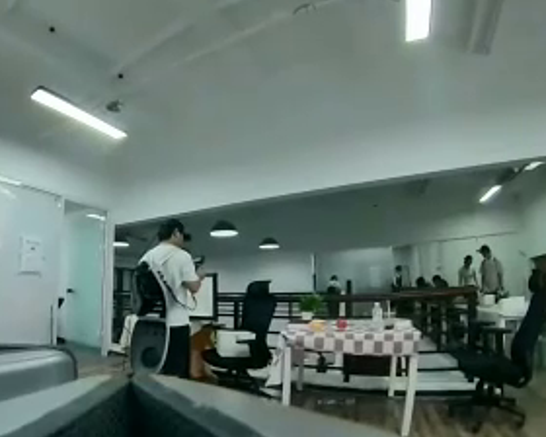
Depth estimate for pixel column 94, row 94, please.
Approximately 9.8 feet
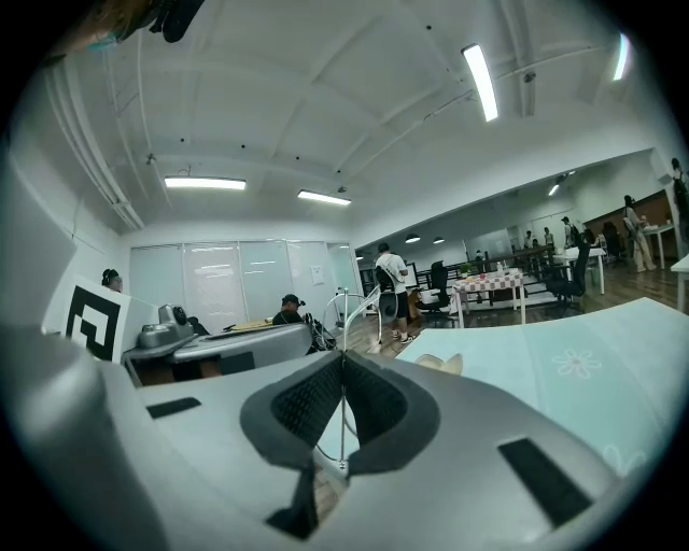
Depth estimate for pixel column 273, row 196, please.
Approximately 11.4 feet
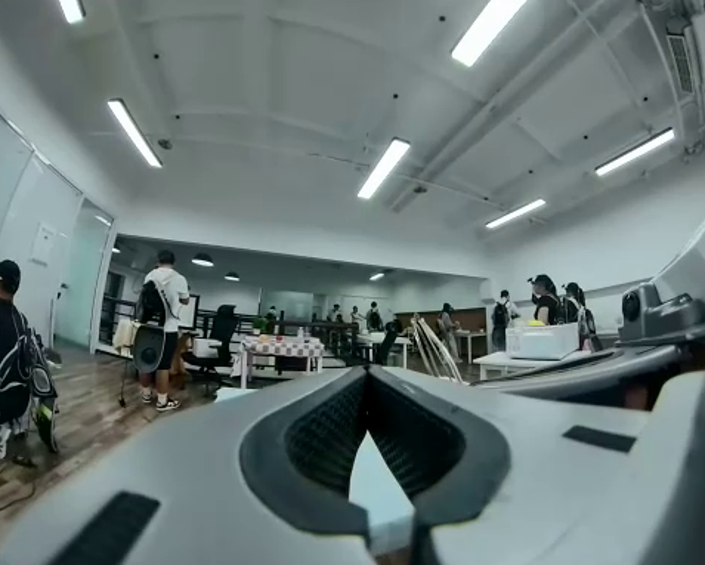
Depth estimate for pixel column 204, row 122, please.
Approximately 7.9 feet
